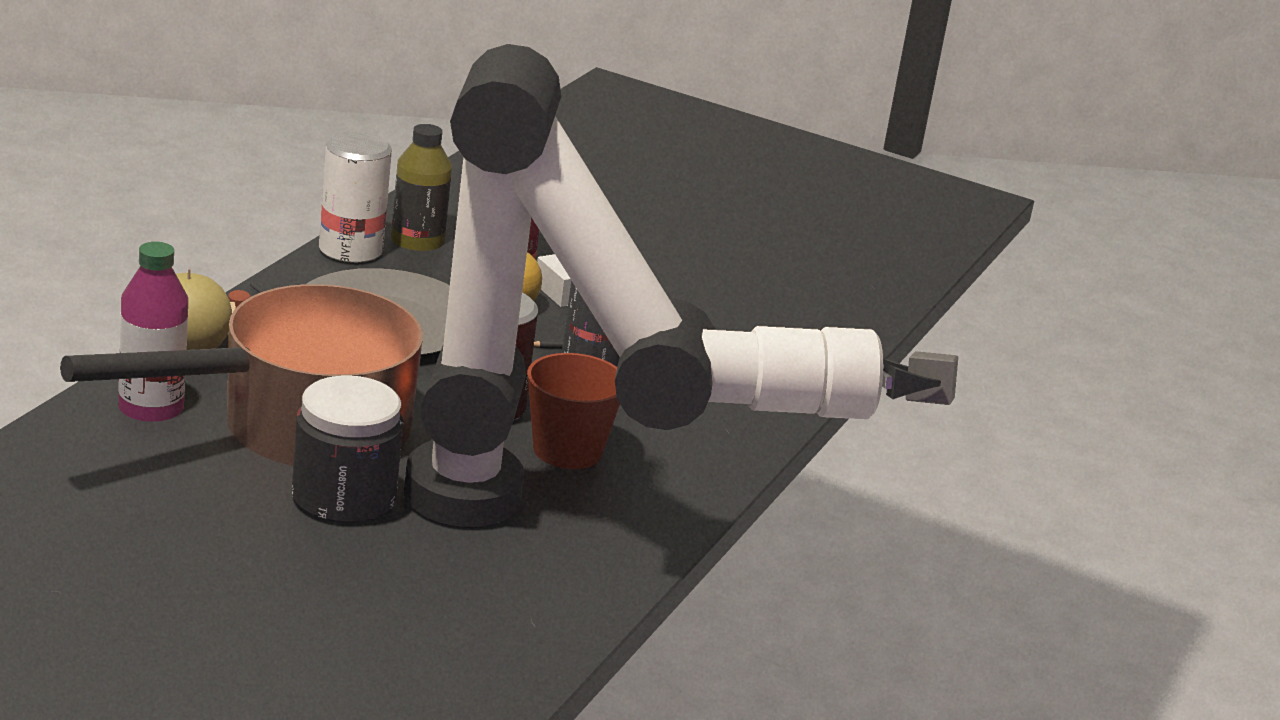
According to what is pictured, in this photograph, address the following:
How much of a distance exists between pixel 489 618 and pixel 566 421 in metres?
0.247

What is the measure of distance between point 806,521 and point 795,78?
5.144 feet

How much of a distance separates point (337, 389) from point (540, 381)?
21.9 cm

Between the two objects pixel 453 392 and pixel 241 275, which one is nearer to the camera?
pixel 453 392

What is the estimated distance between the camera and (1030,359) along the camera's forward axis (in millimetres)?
4370

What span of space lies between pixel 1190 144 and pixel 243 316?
11.727 feet

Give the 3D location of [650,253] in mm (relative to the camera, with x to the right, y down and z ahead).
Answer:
(11, -114, 2506)

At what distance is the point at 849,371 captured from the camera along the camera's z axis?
1.885 metres

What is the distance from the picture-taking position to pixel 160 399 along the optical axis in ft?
6.768

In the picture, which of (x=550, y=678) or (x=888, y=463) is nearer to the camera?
(x=550, y=678)

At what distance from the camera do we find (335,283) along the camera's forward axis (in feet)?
7.624

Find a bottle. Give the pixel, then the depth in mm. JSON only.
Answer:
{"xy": [153, 331], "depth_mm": 2028}

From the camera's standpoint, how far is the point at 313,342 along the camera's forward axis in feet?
7.087

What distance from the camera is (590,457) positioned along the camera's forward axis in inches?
82.40

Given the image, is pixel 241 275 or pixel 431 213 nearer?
pixel 431 213

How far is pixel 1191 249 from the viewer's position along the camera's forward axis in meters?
4.917

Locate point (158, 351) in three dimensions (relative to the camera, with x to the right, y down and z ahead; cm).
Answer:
(-40.3, -0.7, 196.0)

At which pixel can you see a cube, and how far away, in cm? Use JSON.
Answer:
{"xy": [934, 371], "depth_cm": 191.3}

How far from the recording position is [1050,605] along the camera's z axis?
11.928 ft
